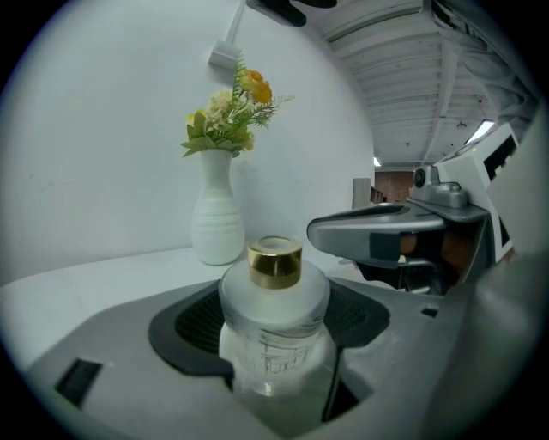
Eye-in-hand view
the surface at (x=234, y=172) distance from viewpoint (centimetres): 35
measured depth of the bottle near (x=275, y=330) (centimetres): 6
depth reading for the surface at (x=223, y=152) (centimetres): 20
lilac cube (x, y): lilac cube not found
